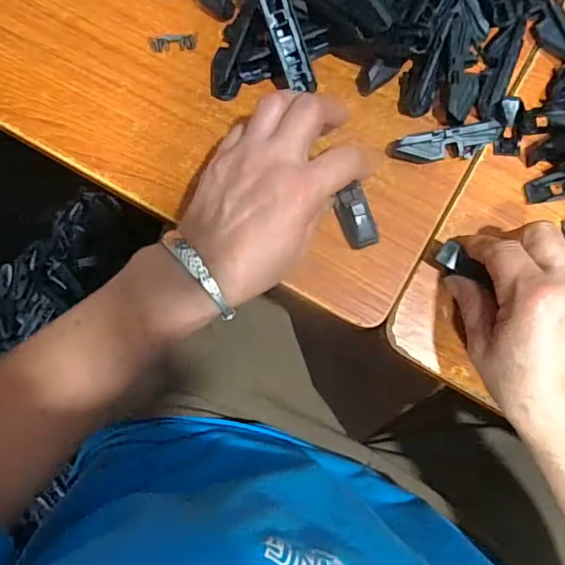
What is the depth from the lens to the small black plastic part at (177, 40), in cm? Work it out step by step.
Opposite edges: (149, 44), (197, 41)
True span parallel to the image plane ≈ 3.7 cm
Apparent span = √((197 − 149)² + (44 − 41)²) = 48 px
Focal length ≈ 510 px
Depth = focal length × true span ÷ apparent span = 510 × 3.7 ÷ 48 = 39.3 cm
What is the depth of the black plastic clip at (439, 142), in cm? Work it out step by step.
Opposite edges: (388, 152), (503, 131)
True span parallel to the image plane ≈ 8.2 cm
Apparent span = √((503 − 388)² + (152 − 131)²) = 117 px
Depth = focal length × true span ÷ apparent span = 510 × 8.2 ÷ 117 = 35.7 cm
